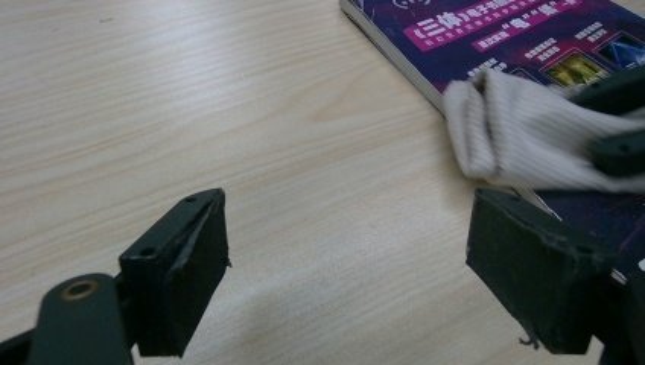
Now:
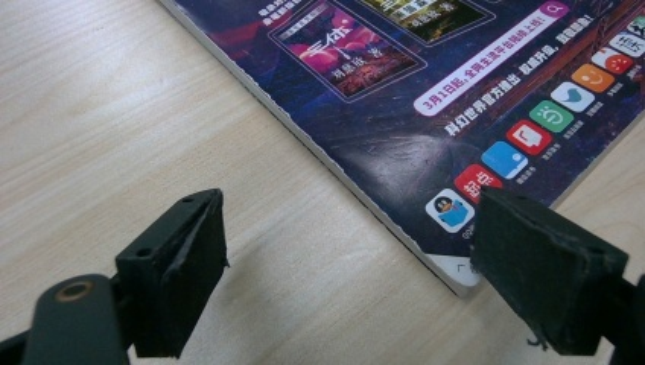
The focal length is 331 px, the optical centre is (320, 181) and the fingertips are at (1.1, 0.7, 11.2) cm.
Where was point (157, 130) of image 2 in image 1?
[386, 148]
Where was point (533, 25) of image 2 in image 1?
out of view
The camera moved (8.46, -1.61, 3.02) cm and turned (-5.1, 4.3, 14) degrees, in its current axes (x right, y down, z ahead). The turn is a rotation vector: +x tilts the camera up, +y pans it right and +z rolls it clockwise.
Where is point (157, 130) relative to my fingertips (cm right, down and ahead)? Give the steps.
In image 1: (386, 148)
Lens distortion: small
Corrected for the turn = (386, 148) rotated by (5.1, -4.3, -14) degrees = (348, 107)
Shift in x = 348 − 157 = 191 px
Pixels from centre = 348 − 320 = 28 px
Depth = (focal length × move right − pixels from centre × move ahead) / shift = (331 × 8.46 − 28 × 3.02) / 191 = (2800.26 − 84.56) / 191 = 2715.7 / 191 = 14.2 cm
Right of the camera = (x − centre x) × depth / focal length = (157 − 320) × 14.2 / 331 = -7.0 cm
Down from the camera = (y − centre y) × depth / focal length = (130 − 181) × 14.2 / 331 = -2.2 cm
Offset = (right, down, depth) − fingertips = (-7.0, -2.2, 14.2) − (1.1, 0.7, 11.2) = (-8.1, -2.9, 3.0) cm
Would the fingertips close on that exact spot? no
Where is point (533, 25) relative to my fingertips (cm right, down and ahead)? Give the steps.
In image 1: out of view, so can't triangulate
Depth by eye ≈ 15.1 cm
Right of the camera ≈ 9.8 cm
Down from the camera ≈ -7.3 cm
Offset = (right, down, depth) − fingertips = (9.8, -7.3, 15.1) − (1.1, 0.7, 11.2) = (8.7, -8.0, 3.9) cm
Would the fingertips close on that exact spot? no
